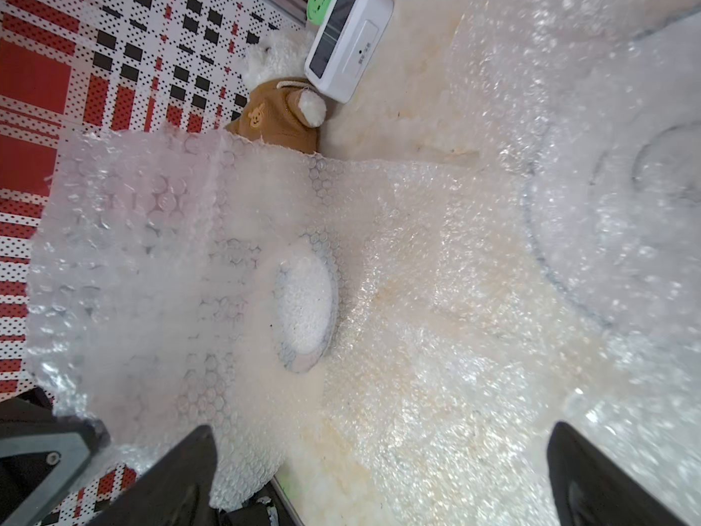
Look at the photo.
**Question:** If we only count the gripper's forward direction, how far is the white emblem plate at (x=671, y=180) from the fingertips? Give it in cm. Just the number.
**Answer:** 13.1

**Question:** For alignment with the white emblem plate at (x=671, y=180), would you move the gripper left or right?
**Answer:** right

